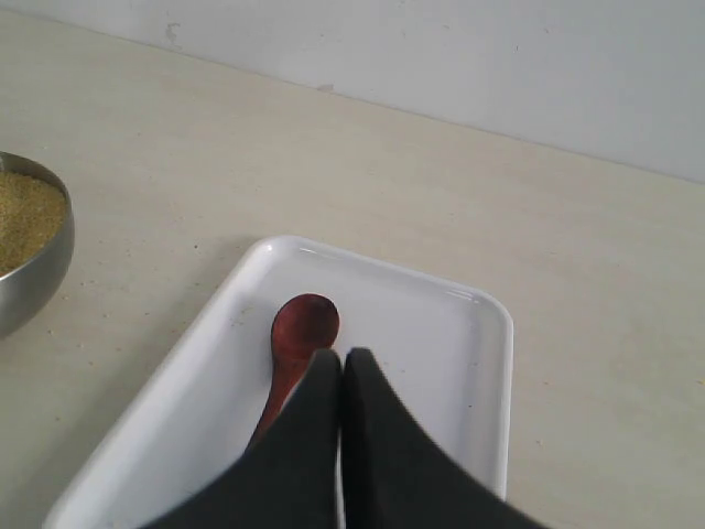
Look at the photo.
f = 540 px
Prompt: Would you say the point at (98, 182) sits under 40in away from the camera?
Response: yes

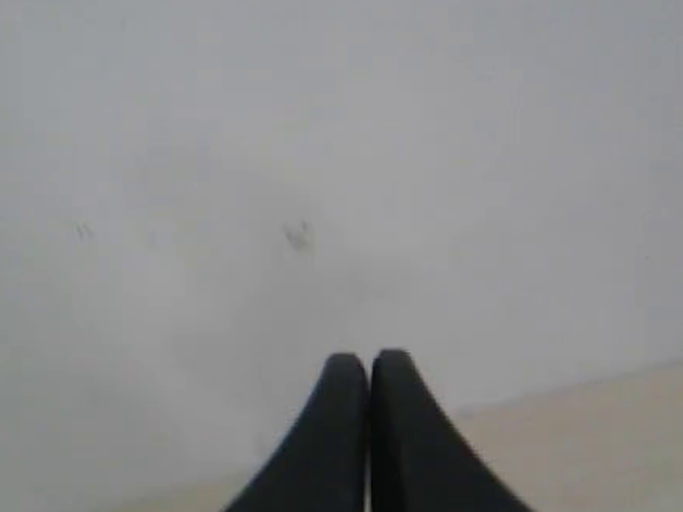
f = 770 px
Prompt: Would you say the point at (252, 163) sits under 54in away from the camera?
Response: yes

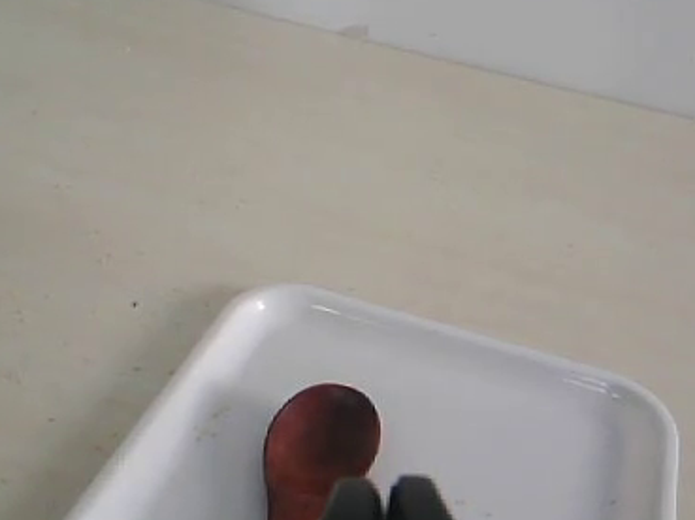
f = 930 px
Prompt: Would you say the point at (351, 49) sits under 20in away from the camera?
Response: no

